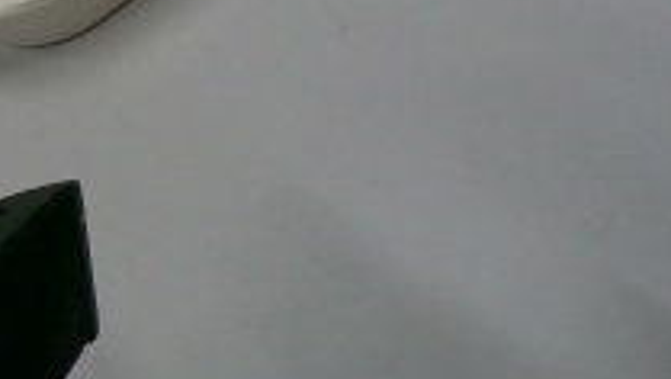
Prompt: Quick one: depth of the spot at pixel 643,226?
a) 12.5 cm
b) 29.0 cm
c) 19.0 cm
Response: a) 12.5 cm

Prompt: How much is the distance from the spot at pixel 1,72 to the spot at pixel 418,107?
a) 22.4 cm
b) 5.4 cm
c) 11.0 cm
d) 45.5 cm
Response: c) 11.0 cm

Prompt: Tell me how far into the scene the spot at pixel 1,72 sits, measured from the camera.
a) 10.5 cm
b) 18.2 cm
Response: b) 18.2 cm

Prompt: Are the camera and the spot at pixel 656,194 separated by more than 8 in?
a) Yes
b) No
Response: b) No

